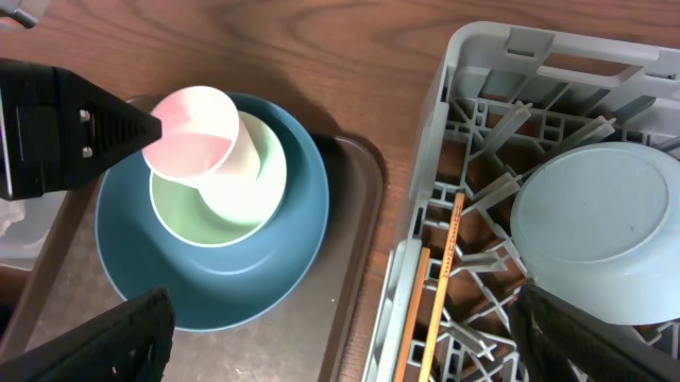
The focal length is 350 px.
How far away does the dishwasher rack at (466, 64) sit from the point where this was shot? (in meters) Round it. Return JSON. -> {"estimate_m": 0.27}
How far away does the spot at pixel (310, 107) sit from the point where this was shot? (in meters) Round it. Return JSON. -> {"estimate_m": 0.35}
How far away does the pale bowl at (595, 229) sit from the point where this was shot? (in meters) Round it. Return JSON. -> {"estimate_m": 0.20}
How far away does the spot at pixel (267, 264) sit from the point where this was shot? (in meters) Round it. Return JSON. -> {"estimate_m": 0.31}
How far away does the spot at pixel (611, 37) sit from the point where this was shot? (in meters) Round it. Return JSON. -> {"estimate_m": 0.34}
